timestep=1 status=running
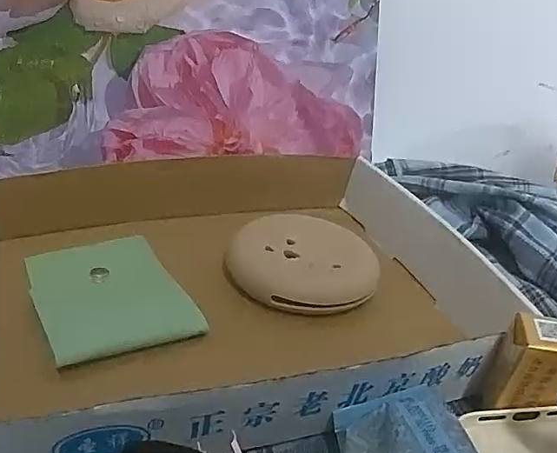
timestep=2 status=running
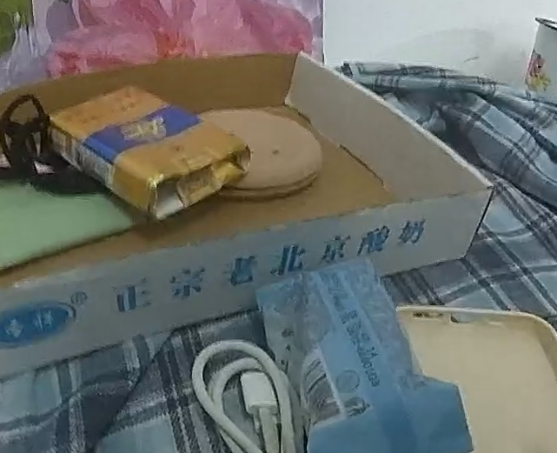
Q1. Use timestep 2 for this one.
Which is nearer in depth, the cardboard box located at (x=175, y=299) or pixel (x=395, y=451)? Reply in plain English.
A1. Should be pixel (x=395, y=451).

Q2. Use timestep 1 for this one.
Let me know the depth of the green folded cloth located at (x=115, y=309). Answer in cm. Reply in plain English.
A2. It's about 23 cm away.

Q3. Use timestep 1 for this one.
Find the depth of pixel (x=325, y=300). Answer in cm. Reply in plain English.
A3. About 26 cm.

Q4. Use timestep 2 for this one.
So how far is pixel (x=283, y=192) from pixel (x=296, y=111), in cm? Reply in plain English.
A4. ~12 cm

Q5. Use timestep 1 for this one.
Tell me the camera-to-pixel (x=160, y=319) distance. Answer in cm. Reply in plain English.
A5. Estimated at 23 cm.

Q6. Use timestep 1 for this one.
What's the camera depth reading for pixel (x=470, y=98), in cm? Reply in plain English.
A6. I'd estimate 50 cm.

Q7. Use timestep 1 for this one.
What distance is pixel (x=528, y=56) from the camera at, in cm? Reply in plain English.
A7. 49 cm, roughly.

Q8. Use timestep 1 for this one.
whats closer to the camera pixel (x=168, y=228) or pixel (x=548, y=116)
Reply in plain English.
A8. The nearer one is pixel (x=168, y=228).

